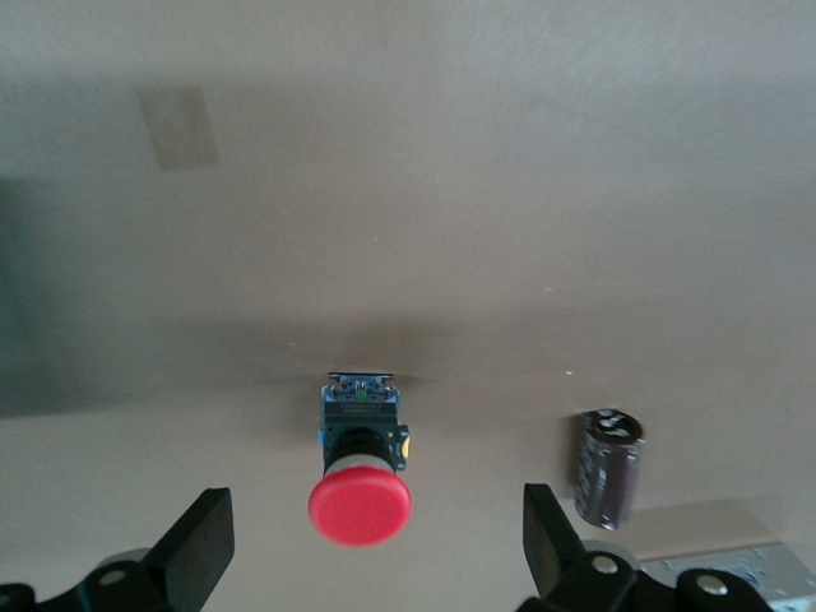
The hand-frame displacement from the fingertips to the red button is 0.9 centimetres to the left, 1.3 centimetres down and 2.2 centimetres forward.
